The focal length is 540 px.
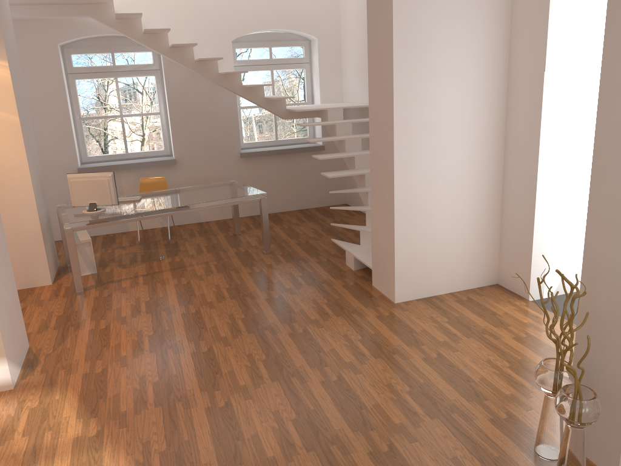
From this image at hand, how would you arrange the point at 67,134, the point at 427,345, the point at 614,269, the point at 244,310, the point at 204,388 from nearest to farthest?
the point at 614,269 < the point at 204,388 < the point at 427,345 < the point at 244,310 < the point at 67,134

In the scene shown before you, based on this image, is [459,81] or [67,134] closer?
[459,81]

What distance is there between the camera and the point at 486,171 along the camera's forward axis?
4.92 meters

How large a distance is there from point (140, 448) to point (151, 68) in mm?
6004

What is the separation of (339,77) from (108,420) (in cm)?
632

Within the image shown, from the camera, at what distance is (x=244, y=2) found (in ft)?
25.0

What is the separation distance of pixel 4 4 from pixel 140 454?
483cm

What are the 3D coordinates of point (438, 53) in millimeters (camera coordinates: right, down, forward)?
(1064, -1498, 4482)

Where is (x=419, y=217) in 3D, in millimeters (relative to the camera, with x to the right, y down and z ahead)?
(982, -139, 4825)

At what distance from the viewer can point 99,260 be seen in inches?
262

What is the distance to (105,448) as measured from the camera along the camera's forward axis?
3184 mm

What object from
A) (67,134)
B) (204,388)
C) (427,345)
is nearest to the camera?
(204,388)

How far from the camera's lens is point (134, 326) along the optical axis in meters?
4.77

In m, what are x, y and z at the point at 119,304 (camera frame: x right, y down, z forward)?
(-1.88, 0.70, 5.28)

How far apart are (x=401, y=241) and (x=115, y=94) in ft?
21.7

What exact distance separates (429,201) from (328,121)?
2.88m

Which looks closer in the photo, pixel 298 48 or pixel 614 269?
pixel 614 269

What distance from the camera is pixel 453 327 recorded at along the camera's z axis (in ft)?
14.6

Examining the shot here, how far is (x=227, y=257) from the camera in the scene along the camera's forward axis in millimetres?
6513

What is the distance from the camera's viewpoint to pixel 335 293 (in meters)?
5.27

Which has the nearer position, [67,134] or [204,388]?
[204,388]

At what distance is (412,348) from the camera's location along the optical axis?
414 cm

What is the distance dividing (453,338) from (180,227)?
492cm
